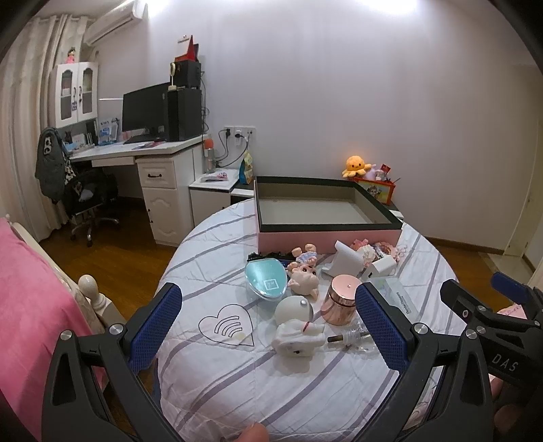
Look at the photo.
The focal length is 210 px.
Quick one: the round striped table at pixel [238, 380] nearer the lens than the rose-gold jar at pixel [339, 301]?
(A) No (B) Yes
B
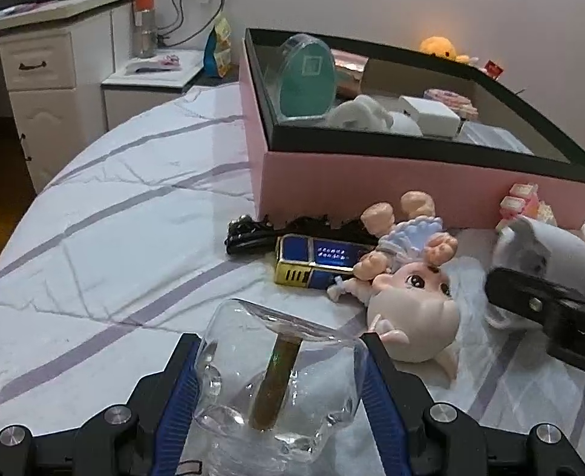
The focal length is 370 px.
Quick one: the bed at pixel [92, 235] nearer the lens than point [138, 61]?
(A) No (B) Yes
B
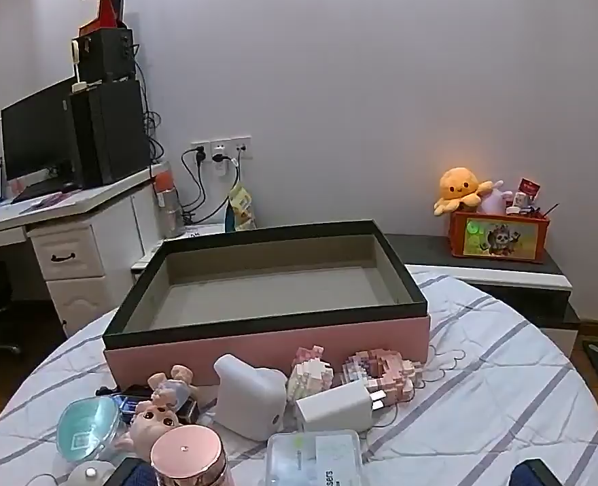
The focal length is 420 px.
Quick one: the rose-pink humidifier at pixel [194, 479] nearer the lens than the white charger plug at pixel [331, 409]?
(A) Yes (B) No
A
